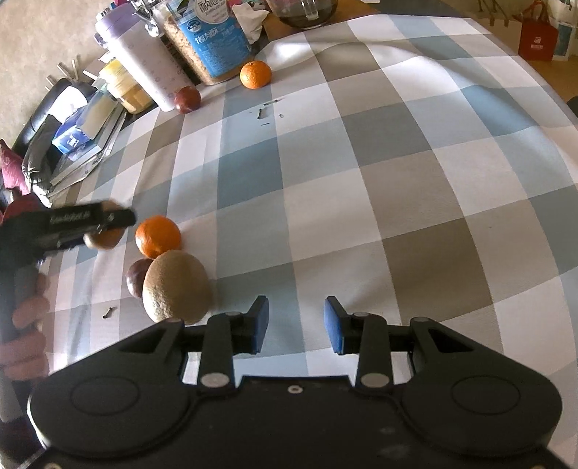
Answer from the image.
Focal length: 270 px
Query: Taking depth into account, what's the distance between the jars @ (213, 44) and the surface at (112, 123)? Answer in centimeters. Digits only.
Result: 29.7
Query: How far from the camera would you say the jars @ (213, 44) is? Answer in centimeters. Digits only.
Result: 27.8
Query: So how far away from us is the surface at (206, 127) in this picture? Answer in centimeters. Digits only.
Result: 30.1
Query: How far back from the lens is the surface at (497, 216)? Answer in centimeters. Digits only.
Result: 15.4
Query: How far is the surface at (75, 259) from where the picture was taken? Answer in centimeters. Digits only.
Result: 30.7
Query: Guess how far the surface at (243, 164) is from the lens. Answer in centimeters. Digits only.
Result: 25.2
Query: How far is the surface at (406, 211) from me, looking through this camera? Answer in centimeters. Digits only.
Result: 18.1
